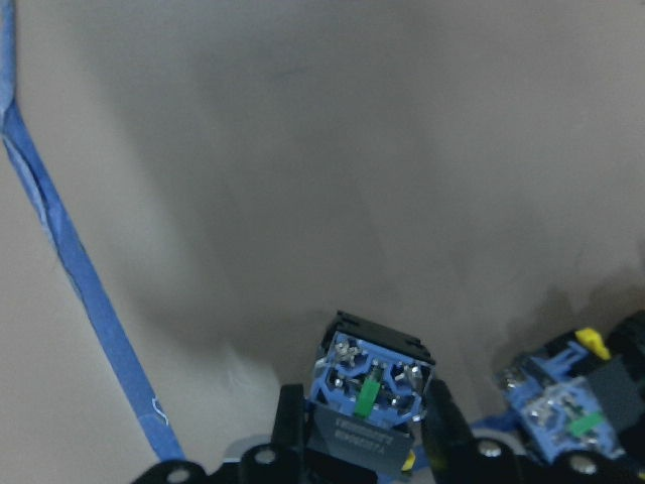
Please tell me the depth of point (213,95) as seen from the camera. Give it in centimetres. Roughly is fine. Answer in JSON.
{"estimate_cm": 16}
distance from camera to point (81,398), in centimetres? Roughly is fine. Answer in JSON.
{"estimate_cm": 17}
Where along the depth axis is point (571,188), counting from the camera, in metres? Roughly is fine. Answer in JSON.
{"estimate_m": 0.18}
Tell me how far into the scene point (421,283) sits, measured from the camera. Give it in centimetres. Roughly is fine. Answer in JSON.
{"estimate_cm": 18}
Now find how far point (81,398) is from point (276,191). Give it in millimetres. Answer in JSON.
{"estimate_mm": 106}
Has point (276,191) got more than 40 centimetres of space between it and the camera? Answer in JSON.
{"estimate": false}
